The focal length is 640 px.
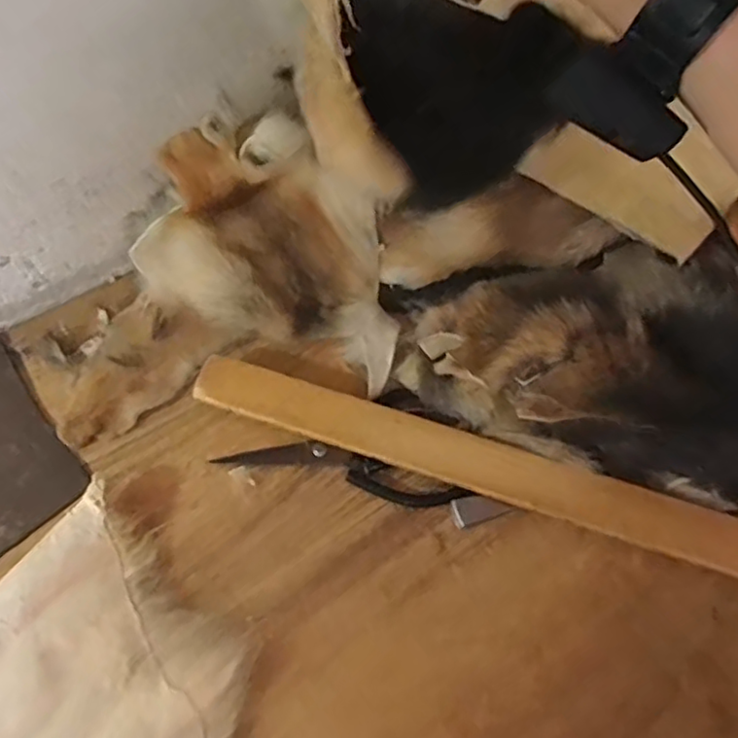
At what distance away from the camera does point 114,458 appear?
0.538m

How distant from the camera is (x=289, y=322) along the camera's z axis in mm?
596

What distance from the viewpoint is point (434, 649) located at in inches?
18.40

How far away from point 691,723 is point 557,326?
29.9 cm

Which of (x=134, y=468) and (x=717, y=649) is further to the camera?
(x=134, y=468)

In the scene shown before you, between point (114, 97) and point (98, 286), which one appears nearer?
point (114, 97)

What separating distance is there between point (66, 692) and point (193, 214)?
0.404 meters

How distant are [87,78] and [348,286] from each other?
27.7cm

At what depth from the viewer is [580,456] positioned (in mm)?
509

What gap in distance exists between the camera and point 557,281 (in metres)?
0.579

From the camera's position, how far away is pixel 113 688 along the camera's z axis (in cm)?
43.8

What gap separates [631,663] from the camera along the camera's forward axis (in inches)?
18.37

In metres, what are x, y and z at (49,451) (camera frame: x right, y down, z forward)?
(-0.280, 0.073, 0.546)

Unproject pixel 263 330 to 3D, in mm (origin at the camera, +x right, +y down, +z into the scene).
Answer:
(-99, -36, 591)

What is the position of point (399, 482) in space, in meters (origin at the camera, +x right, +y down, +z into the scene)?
(0.025, 0.096, 0.537)

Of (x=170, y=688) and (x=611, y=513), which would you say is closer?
(x=170, y=688)

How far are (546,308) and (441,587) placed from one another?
237 mm

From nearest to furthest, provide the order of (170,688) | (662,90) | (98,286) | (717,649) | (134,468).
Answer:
(662,90) < (170,688) < (717,649) < (134,468) < (98,286)

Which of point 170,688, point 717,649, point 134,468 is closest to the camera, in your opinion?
point 170,688

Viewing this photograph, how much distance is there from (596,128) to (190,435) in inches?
15.57

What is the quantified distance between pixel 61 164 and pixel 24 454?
248 millimetres

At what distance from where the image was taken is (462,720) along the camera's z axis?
1.461ft

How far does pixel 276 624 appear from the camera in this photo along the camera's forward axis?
0.470 metres
